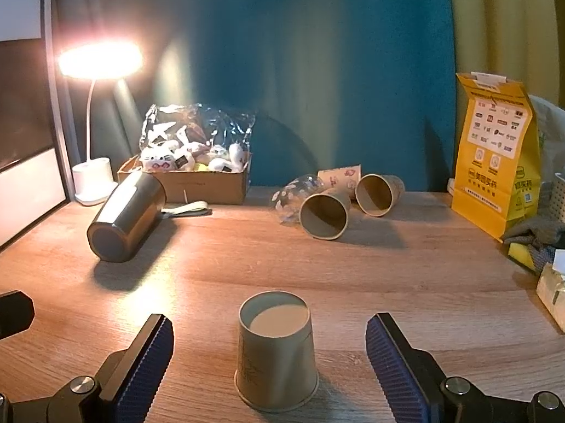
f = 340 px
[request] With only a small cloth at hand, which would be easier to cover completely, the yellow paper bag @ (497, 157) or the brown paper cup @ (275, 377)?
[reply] the brown paper cup
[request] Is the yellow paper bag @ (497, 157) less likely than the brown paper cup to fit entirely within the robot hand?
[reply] yes
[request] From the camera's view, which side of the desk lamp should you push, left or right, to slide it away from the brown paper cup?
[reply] right
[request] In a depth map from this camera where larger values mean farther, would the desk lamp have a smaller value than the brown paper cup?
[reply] no
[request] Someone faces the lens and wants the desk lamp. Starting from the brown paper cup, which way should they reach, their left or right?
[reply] right
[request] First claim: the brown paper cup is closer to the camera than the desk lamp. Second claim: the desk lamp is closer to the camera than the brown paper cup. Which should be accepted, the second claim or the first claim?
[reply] the first claim
